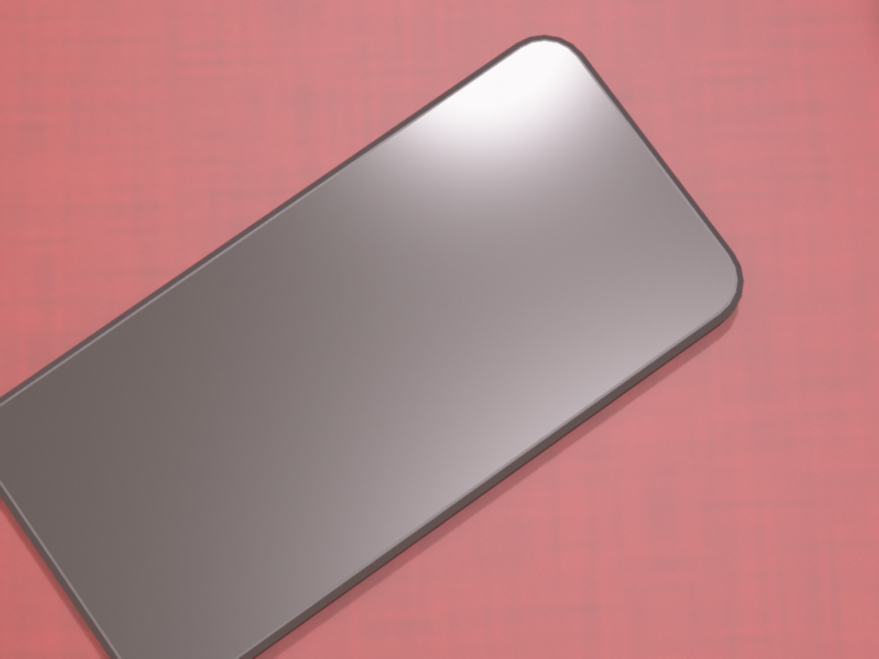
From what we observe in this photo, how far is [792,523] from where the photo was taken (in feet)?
1.313

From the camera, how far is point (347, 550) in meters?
0.390

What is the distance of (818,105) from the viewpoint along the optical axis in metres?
0.416

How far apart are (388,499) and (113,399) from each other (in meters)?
0.058

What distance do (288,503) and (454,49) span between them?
10.2 centimetres

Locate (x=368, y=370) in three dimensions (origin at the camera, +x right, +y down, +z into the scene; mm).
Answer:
(-14, 8, 397)

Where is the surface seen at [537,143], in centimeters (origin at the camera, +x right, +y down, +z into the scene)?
(2.0, -3.8, 40.5)

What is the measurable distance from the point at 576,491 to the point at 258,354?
69 mm

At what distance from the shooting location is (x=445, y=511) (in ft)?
1.286

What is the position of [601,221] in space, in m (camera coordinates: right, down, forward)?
(0.033, -0.022, 0.402)

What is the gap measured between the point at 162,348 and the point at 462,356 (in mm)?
60

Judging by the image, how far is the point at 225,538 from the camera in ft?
1.281

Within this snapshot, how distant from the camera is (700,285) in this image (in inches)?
15.76

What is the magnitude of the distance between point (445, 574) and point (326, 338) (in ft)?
0.173

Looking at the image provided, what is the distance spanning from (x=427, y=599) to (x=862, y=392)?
9.8cm

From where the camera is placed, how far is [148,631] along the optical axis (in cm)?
38.7

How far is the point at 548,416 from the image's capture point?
395mm

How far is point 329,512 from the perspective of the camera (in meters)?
0.391
